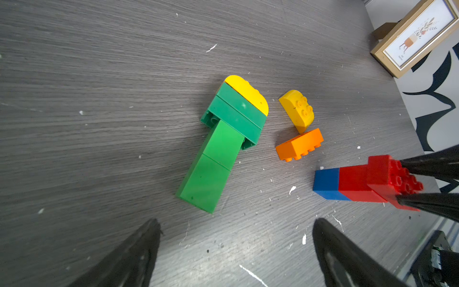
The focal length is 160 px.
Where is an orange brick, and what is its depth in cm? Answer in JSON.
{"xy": [299, 145], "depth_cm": 20.2}
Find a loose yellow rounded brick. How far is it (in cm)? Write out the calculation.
Location: (297, 110)
Endpoints: (287, 91), (309, 125)
Span in pixels = √((309 − 287)² + (125 − 91)²) = 40 px
Actual span ≈ 5.8 cm
Distance from the camera = focal length × actual span ÷ span in pixels = 160 × 5.8 ÷ 40 = 23.2 cm
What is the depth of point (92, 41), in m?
0.154
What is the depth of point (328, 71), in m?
0.346
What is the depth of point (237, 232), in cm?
17.1
